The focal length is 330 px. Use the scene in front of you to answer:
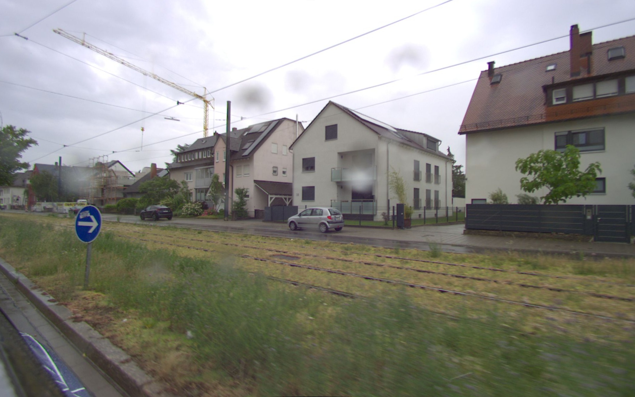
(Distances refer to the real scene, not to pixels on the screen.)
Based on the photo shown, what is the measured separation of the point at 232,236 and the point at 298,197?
17.0 meters

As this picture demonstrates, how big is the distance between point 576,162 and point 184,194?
36.6 metres

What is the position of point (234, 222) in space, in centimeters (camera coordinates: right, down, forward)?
(-753, 238, 3170)

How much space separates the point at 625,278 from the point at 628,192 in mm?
14153

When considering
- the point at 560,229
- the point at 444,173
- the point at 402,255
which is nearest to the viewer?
the point at 402,255

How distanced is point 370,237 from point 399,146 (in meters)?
15.3

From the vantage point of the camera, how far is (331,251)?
12.0 metres

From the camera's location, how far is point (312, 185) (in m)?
32.4

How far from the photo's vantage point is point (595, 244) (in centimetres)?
1394

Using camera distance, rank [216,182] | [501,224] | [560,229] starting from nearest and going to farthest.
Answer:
[560,229] → [501,224] → [216,182]

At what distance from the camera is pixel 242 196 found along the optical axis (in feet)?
121

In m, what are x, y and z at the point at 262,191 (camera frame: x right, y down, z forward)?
(-5.59, -0.64, 36.65)

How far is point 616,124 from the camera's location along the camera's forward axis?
1773 cm

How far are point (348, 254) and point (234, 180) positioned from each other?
31.1 m

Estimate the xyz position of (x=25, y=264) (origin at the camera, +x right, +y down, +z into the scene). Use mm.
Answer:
(-6709, 1513, 7712)

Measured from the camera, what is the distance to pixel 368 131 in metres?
28.4

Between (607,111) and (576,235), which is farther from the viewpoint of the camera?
(607,111)

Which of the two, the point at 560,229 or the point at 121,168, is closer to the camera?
the point at 560,229

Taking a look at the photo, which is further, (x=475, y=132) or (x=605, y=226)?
(x=475, y=132)

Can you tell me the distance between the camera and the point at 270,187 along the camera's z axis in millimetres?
38598

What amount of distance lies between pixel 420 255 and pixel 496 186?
14.4 metres

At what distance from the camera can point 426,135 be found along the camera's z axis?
1421 inches

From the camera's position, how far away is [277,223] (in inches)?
1129
